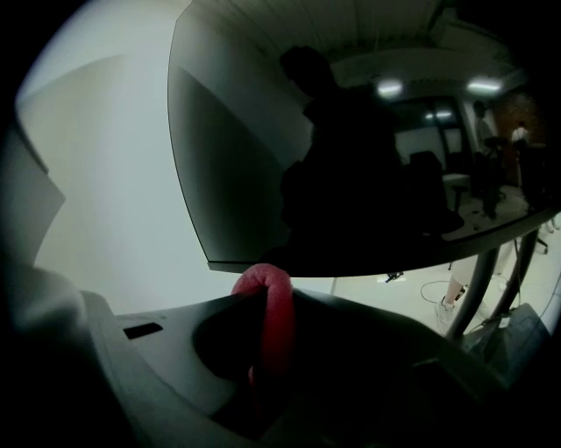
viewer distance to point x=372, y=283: 1.209 m
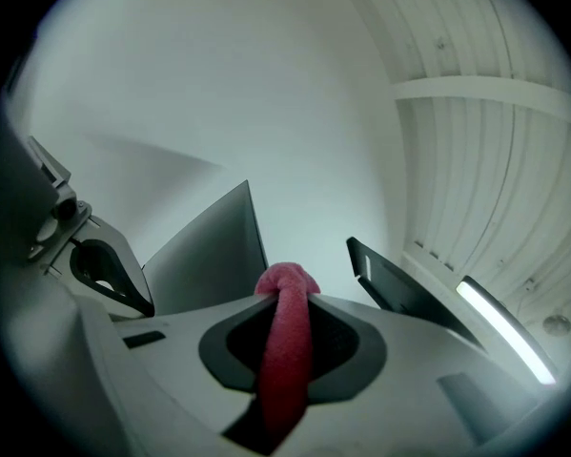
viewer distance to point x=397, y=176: 0.928 m
